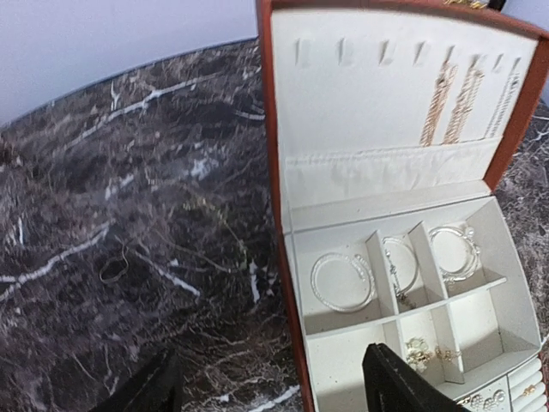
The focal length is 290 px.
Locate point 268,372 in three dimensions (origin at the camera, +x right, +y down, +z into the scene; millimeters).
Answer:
(2, 147, 234)

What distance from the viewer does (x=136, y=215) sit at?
305mm

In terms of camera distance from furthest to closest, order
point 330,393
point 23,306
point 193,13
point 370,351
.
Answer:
1. point 193,13
2. point 23,306
3. point 330,393
4. point 370,351

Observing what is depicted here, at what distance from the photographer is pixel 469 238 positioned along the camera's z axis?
10.75 inches

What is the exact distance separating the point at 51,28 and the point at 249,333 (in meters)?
0.521

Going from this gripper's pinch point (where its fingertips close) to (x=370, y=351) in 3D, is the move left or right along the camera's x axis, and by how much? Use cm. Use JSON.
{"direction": "right", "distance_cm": 3.1}

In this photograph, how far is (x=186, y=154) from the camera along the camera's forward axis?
13.33 inches

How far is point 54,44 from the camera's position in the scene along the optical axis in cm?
34.6

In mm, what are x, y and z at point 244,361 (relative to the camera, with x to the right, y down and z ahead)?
(-20, 138, 239)

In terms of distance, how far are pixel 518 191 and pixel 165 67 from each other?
568mm

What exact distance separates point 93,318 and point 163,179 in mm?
173

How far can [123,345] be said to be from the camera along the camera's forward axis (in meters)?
0.243

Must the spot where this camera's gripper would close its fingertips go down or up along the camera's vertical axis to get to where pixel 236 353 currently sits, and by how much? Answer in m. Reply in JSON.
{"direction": "down", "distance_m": 0.077}

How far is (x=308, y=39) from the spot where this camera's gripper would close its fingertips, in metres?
0.152

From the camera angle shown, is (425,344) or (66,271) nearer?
(425,344)

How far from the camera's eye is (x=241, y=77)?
0.400m

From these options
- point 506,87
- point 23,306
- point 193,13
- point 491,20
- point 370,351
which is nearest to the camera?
point 370,351

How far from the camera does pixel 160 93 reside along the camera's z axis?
392mm

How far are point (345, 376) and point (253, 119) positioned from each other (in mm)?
306

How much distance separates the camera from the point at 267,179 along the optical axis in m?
0.321

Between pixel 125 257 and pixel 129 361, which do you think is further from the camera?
pixel 125 257

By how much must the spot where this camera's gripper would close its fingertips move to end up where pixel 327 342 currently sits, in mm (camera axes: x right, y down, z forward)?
(52, 68, 150)

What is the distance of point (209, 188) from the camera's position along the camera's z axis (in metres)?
0.318

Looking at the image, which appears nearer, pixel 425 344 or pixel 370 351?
pixel 370 351

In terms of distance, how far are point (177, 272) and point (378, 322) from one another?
7.57 inches

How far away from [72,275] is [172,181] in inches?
6.29

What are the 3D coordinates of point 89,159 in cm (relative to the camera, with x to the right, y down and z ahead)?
(-23.8, -6.4, 34.3)
